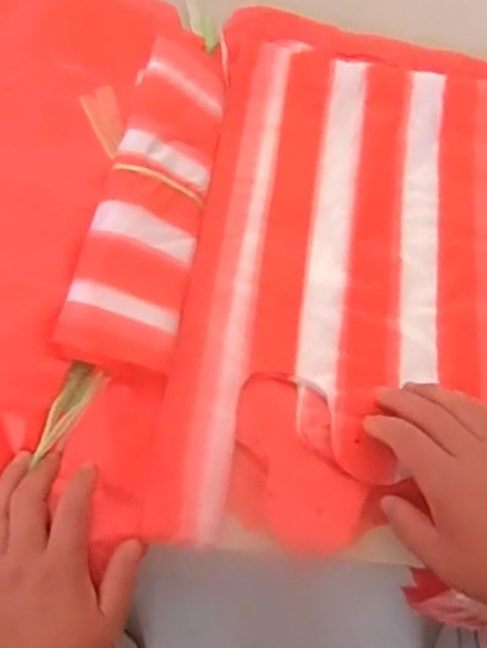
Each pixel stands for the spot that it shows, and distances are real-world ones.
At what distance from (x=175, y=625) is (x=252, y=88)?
621 millimetres

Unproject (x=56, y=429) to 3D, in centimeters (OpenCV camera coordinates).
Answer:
(-13.6, 7.7, 49.3)

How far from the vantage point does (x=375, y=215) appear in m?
0.601

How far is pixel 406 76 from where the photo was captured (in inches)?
25.60

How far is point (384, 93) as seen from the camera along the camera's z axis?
2.111 feet

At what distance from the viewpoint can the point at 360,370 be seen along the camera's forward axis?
0.530 metres

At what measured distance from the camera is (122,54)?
0.591 meters

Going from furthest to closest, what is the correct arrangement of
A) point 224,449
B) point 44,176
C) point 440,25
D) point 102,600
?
1. point 440,25
2. point 44,176
3. point 224,449
4. point 102,600

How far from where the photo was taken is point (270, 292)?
1.807ft

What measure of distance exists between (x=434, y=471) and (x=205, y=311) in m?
0.199

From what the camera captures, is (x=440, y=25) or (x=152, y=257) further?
(x=440, y=25)

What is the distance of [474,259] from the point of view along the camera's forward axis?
588 millimetres

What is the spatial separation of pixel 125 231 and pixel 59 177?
103 millimetres

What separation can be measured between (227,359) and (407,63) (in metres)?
0.349

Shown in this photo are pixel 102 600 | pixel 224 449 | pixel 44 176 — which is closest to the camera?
pixel 102 600

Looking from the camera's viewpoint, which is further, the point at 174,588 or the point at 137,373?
the point at 174,588

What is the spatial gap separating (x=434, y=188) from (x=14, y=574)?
45.8 centimetres

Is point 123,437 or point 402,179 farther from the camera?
point 402,179

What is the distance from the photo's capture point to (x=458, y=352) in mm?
549

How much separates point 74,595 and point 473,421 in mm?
282

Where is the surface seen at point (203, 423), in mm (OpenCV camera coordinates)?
(-30, 72, 502)

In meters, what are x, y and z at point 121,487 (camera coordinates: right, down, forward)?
(-0.086, 0.114, 0.481)

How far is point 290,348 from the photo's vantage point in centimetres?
53.2
